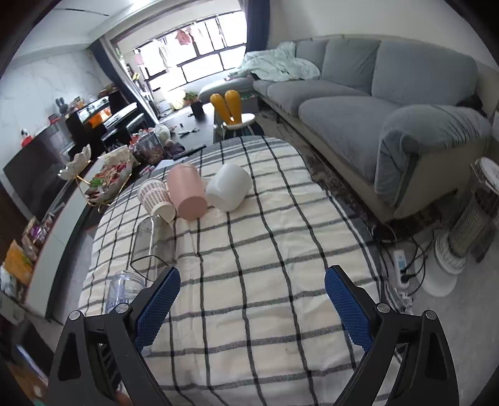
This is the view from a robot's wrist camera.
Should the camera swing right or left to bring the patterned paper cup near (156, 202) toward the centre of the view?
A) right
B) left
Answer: B) left
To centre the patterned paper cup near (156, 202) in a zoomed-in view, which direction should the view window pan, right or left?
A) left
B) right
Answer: A) left
